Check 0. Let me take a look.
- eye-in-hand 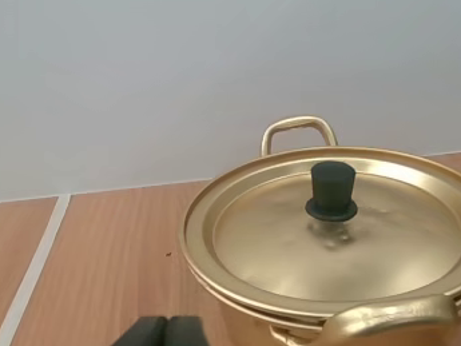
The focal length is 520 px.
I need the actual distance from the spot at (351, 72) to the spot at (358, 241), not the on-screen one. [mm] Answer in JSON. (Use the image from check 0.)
{"result_mm": 238}

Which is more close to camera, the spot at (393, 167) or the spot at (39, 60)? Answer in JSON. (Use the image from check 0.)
{"result": "spot at (393, 167)"}

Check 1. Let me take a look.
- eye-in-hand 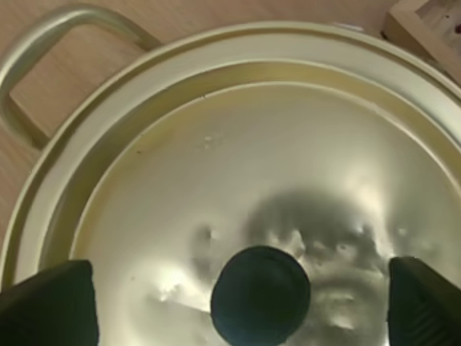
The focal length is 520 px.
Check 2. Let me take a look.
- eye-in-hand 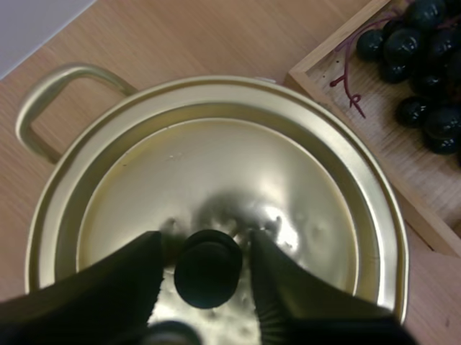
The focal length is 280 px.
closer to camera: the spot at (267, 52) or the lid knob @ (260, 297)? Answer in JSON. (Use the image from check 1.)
{"result": "lid knob @ (260, 297)"}

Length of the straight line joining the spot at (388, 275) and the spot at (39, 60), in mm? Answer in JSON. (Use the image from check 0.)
{"result_mm": 340}

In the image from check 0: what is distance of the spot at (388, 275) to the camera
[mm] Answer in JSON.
{"result_mm": 236}

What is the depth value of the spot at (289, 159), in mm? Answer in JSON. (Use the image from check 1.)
{"result_mm": 166}

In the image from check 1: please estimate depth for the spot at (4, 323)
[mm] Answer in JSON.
{"result_mm": 87}

